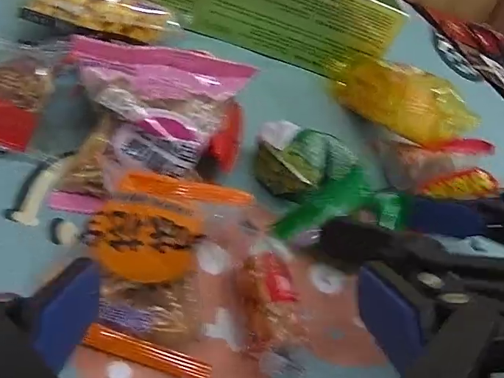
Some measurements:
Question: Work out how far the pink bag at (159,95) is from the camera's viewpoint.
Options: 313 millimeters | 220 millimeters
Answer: 220 millimeters

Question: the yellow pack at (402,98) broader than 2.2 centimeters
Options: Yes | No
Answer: Yes

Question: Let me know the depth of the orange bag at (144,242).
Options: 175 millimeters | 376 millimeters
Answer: 175 millimeters

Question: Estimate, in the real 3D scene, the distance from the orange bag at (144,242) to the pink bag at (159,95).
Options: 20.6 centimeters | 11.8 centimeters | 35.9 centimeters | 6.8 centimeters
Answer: 6.8 centimeters

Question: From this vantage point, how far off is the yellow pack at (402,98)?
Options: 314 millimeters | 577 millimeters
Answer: 314 millimeters

